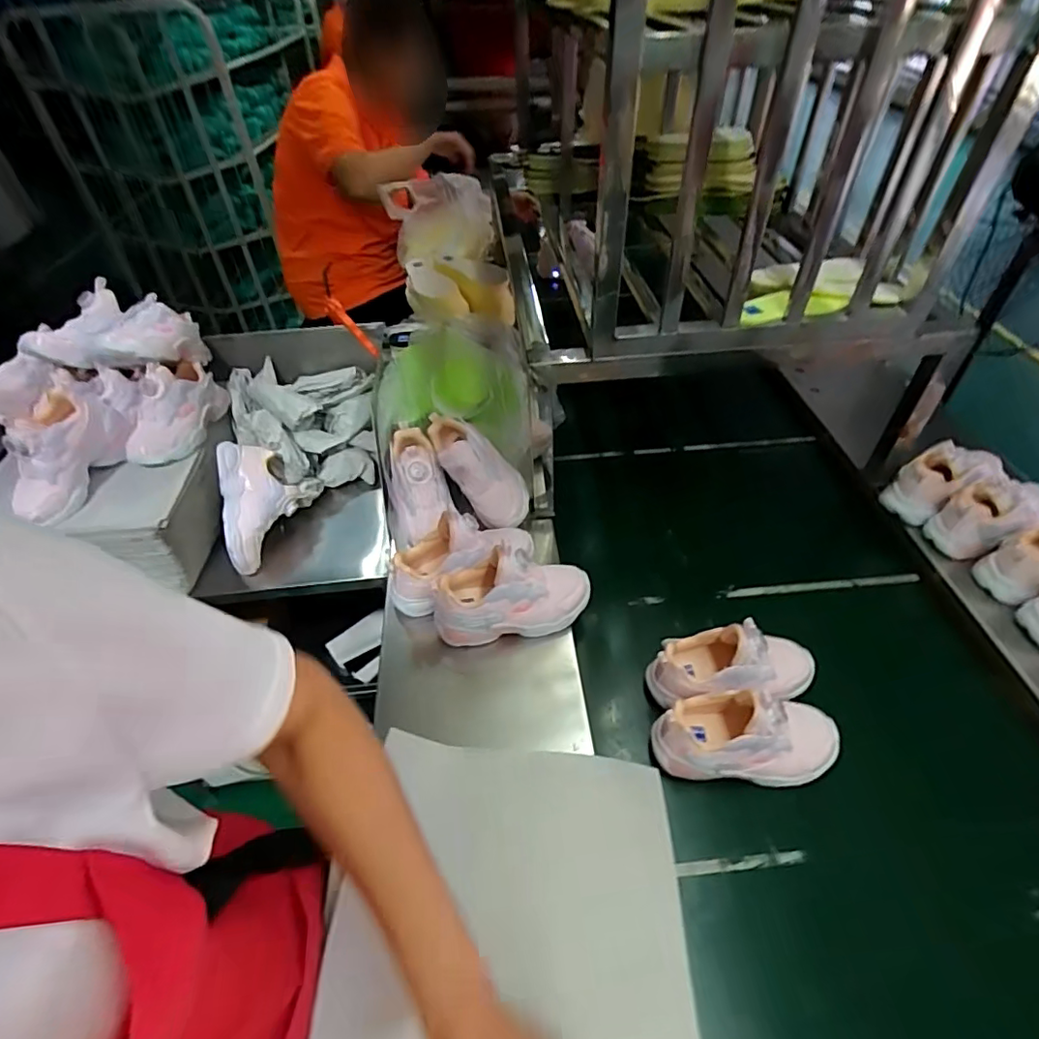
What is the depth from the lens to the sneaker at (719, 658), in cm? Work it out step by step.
Opposite edges: (645, 670), (813, 658)
Real size across the view ≈ 19.0 cm
Apparent size = √((813 - 645)² + (670 - 658)²) = 168 px
Focal length ≈ 550 px
Distance = focal length · real size / apparent size = 550 · 19.0 / 168 = 62.2 cm
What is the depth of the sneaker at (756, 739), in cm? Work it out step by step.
Opposite edges: (651, 729), (840, 746)
Real size across the view ≈ 19.7 cm
Apparent size = √((840 - 651)² + (746 - 729)²) = 190 px
Distance = focal length · real size / apparent size = 550 · 19.7 / 190 = 57.0 cm
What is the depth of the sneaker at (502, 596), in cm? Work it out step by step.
Opposite edges: (434, 604), (590, 581)
Real size across the view ≈ 19.1 cm
Apparent size = √((590 - 434)² + (604 - 581)²) = 158 px
Distance = focal length · real size / apparent size = 550 · 19.1 / 158 = 66.5 cm
